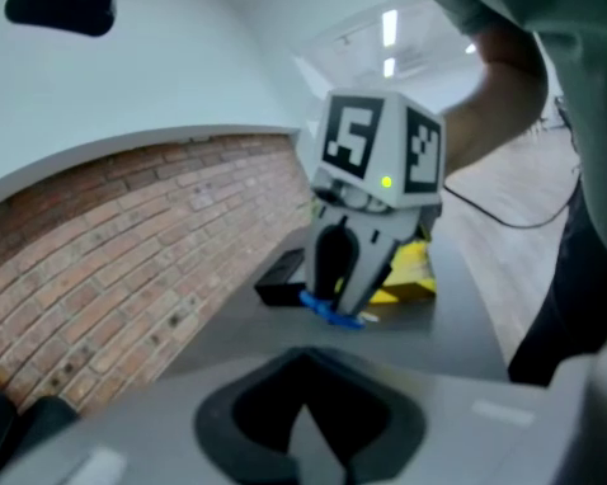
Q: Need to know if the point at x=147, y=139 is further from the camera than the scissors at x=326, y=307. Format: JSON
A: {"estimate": true}
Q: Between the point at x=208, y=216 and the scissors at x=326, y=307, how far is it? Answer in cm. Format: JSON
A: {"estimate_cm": 72.6}
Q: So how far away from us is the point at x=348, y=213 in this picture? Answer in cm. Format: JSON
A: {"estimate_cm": 16.6}
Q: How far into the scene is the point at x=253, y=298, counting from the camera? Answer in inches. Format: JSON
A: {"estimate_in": 24.5}
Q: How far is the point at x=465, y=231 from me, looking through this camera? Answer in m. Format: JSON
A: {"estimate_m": 1.537}
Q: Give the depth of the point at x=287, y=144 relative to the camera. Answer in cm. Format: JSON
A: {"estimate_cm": 146.7}
